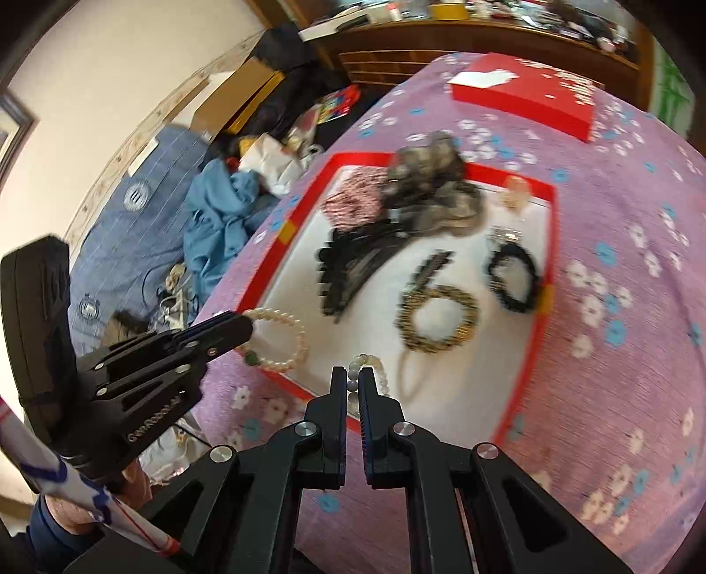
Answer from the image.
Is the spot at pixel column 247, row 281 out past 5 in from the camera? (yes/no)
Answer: Yes
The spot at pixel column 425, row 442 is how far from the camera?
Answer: 2.7 in
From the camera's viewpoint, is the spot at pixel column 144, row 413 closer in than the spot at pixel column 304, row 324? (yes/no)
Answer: Yes
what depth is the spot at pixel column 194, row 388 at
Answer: 4.4 in
